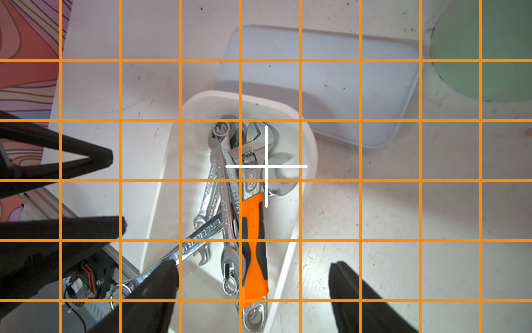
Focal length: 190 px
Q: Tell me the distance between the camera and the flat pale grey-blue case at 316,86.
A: Its depth is about 0.194 m.
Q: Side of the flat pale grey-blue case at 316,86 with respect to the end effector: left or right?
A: Right, no doubt.
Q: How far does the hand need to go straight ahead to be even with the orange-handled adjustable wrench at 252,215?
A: 0.096 m or so.
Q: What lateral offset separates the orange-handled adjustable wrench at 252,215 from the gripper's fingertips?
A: Probably 0.008 m left.
